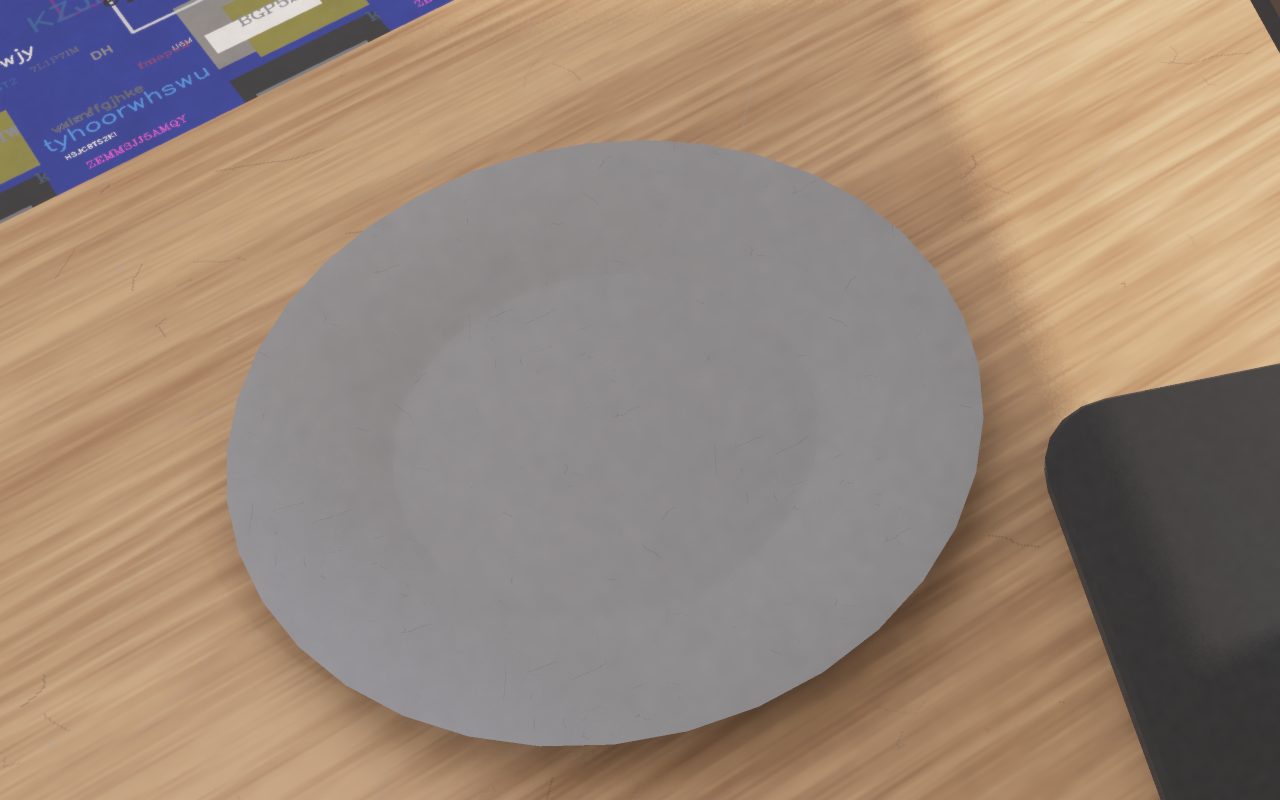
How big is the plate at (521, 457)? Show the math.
Actual size ≈ 23.7 cm
Edge pixels: (229, 511), (979, 375)
Size in the image = √((979 - 229)² + (511 - 375)²) = 762 px
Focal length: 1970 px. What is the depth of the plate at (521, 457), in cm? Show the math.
Distance from the camera = focal length · actual size / size in the image = 1970 · 23.7 / 762 = 61.3 cm
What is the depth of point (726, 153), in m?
0.69
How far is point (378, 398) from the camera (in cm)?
65.0
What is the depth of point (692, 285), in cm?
66.8
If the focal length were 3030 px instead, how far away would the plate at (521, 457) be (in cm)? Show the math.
Distance from the camera = focal length · actual size / size in the image = 3030 · 23.7 / 762 = 94.2 cm
